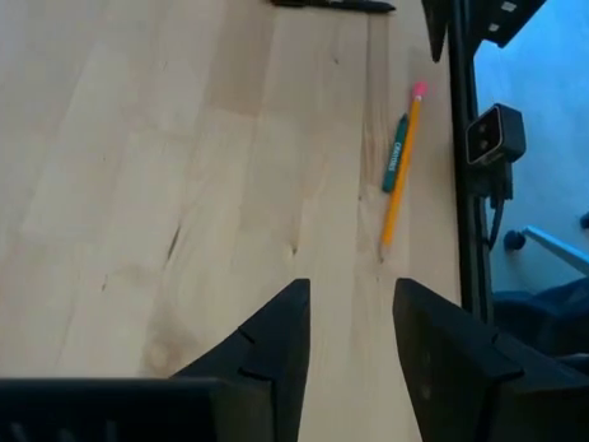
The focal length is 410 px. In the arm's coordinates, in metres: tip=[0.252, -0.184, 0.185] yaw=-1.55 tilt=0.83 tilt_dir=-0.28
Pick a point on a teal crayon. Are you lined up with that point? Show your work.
Teal crayon: at (393, 163)
Where the gripper would land if it went straight down: (243, 375)
Offset right in the picture ≈ 0.119 m
Offset up in the picture ≈ 0.183 m
Picture right, in the arm's axes = (cos(yaw), sin(yaw)) = (cos(-1.55), sin(-1.55)) = (0.021, -1.000)
Picture up, in the arm's axes = (-sin(yaw), cos(yaw)) = (1.000, 0.021)
Move = offset right × picture right + offset up × picture up = 0.119 × (0.021, -1.000) + 0.183 × (1.000, 0.021) = (0.185, -0.115) m
New position = tip + move = (0.252, -0.184) + (0.185, -0.115) = (0.437, -0.299) m
Distance to move = √(0.185² + (-0.115)²) = 0.218 m
Lined up (within 0.02 m)? 0.218 ≥ 0.02, so no
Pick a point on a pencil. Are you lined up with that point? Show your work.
Pencil: at (419, 89)
Where the gripper would land if it went straight down: (243, 375)
Offset right in the picture ≈ 0.153 m
Offset up in the picture ≈ 0.275 m
Picture right, in the arm's axes = (cos(yaw), sin(yaw)) = (cos(-1.55), sin(-1.55)) = (0.021, -1.000)
Picture up, in the arm's axes = (-sin(yaw), cos(yaw)) = (1.000, 0.021)
Move = offset right × picture right + offset up × picture up = 0.153 × (0.021, -1.000) + 0.275 × (1.000, 0.021) = (0.278, -0.147) m
New position = tip + move = (0.252, -0.184) + (0.278, -0.147) = (0.530, -0.331) m
Distance to move = √(0.278² + (-0.147)²) = 0.314 m
Lined up (within 0.02 m)? 0.314 ≥ 0.02, so no
